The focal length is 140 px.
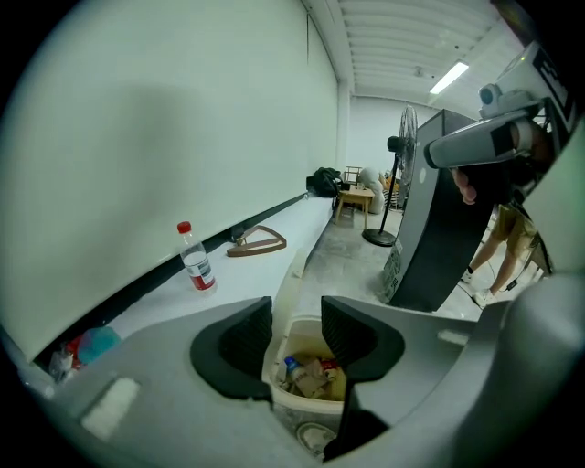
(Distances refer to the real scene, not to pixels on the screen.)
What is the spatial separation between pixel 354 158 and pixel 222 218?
11.506 feet

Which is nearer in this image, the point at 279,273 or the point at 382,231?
the point at 279,273

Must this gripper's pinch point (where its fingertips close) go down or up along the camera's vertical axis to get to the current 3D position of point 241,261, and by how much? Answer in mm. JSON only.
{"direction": "down", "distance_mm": 63}

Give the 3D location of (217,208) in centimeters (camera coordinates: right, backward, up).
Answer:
(-27.0, -45.4, 8.3)

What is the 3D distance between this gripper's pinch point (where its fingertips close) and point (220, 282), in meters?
0.401

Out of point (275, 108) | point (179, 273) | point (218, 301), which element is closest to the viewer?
point (218, 301)

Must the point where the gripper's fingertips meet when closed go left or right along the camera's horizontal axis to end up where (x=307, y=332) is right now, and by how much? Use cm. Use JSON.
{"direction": "right", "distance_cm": 3.2}

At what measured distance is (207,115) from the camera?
31.0cm

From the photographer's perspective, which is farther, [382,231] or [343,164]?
[343,164]

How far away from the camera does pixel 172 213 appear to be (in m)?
0.311

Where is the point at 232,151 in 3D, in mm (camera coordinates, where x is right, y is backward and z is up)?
(-224, -449, 303)

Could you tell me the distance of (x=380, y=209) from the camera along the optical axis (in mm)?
2186

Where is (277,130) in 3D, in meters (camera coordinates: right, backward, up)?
(-0.084, -0.658, 0.563)

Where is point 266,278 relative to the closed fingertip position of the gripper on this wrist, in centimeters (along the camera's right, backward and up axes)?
(-9.7, -33.9, -10.3)

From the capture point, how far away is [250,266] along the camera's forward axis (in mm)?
496

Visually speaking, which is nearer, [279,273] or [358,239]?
[279,273]

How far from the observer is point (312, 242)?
107.1 centimetres

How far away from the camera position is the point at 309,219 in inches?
36.91

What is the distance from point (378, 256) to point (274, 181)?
1139 millimetres

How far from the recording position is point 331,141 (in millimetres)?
1921

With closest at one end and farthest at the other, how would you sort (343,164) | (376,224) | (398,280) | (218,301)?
(218,301) → (398,280) → (376,224) → (343,164)

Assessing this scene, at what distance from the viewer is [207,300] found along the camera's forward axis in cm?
34.2

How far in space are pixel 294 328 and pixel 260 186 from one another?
609mm

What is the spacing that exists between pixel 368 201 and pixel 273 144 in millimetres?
1390

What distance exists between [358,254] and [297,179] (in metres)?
0.876

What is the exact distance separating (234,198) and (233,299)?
0.371 m

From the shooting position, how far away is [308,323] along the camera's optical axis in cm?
31.1
